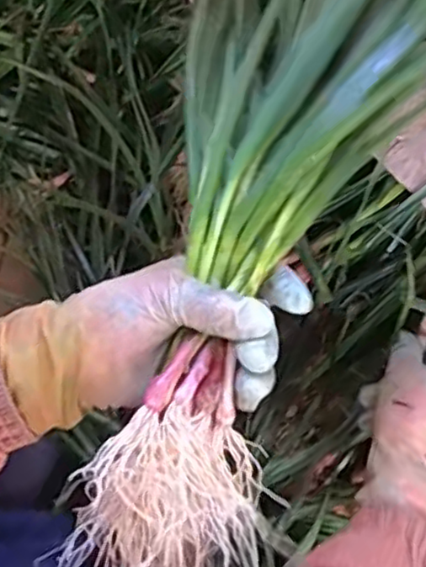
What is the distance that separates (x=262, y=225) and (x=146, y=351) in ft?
0.300

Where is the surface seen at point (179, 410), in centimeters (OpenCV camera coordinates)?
(-1.5, 6.1, 33.2)

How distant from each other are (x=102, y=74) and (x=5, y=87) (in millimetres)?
125

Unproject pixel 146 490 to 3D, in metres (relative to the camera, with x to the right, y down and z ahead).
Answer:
(-0.030, 0.097, 0.326)

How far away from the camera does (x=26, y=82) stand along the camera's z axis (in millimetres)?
762

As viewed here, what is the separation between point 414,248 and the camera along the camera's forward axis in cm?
49.4

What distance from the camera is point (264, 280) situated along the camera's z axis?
0.357 m

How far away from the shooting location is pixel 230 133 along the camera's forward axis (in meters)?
0.384

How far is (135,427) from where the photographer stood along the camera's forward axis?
323 mm

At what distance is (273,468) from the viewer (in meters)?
0.555

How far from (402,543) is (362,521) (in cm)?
2.9

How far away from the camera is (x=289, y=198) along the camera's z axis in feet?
1.162

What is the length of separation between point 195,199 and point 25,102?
0.475 metres

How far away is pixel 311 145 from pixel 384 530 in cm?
21.4

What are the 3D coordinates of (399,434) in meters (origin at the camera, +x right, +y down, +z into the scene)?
(0.116, 0.093, 0.407)

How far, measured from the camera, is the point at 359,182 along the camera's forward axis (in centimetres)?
49.3

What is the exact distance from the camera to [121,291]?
13.64 inches
